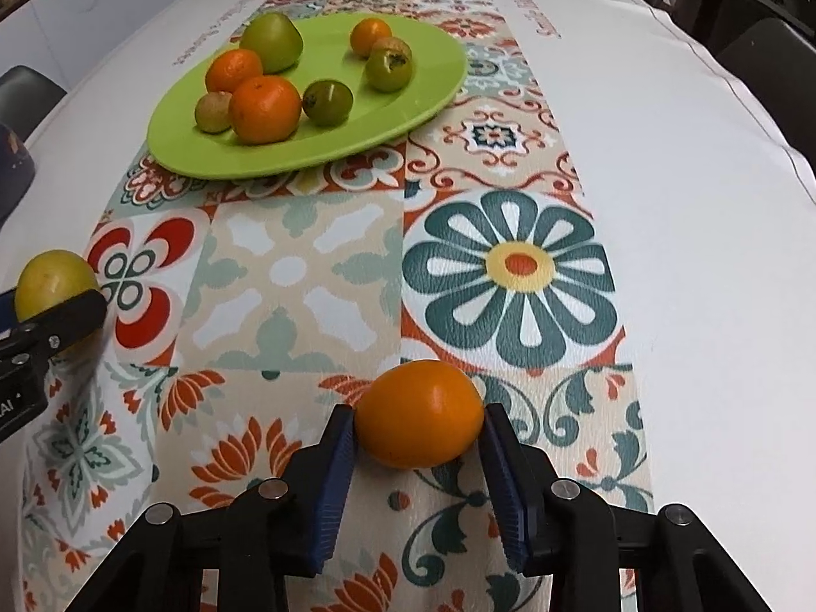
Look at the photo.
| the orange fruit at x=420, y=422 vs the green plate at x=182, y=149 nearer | The orange fruit. |
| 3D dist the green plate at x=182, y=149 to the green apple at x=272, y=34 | 4 inches. |
